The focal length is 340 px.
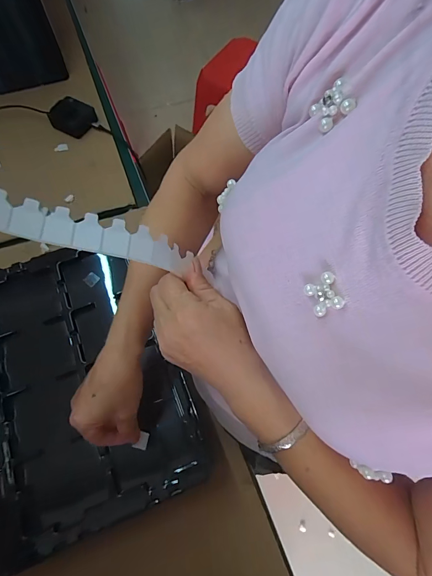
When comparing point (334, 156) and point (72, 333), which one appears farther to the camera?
point (72, 333)

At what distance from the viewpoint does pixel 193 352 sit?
0.908 ft

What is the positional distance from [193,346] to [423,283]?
170 millimetres

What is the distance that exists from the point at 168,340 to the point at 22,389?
278 mm

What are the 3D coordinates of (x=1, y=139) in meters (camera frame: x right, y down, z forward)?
(-0.481, -0.334, 0.761)

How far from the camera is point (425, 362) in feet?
0.559

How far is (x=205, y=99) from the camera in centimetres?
129.7

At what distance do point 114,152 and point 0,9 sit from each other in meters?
0.419

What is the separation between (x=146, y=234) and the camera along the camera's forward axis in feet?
0.881

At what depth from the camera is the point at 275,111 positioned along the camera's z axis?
0.245 metres

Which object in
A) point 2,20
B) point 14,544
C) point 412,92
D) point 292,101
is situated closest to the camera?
point 412,92

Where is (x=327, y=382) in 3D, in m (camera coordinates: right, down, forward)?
(0.069, 0.058, 0.211)

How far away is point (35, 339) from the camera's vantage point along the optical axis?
468mm

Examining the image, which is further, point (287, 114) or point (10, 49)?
point (10, 49)

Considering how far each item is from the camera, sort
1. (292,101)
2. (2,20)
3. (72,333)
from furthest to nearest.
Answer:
(2,20)
(72,333)
(292,101)

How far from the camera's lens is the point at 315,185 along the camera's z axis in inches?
7.91

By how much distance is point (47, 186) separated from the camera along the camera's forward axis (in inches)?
30.56

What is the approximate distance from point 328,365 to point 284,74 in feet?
0.622

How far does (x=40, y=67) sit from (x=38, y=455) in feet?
3.206

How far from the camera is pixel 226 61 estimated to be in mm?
1240

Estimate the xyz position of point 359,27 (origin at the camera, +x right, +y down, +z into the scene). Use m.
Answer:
(0.077, -0.140, 0.182)

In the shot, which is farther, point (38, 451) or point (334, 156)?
point (38, 451)

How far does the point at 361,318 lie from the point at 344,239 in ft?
0.152
